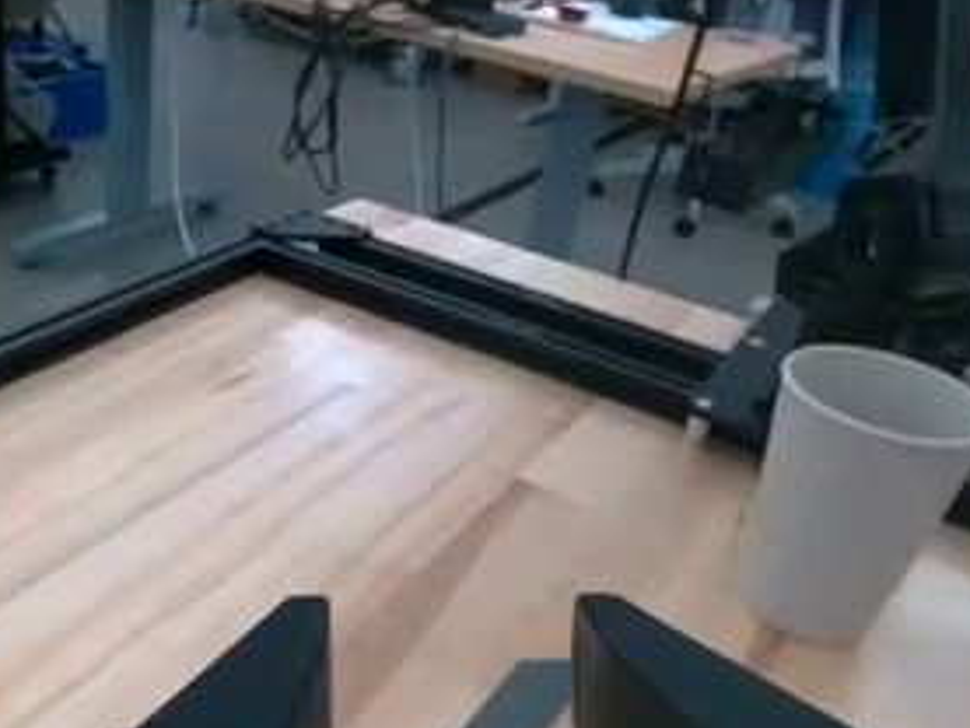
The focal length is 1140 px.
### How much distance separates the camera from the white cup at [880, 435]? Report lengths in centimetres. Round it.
42 cm.

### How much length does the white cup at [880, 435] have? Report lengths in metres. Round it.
0.13 m.

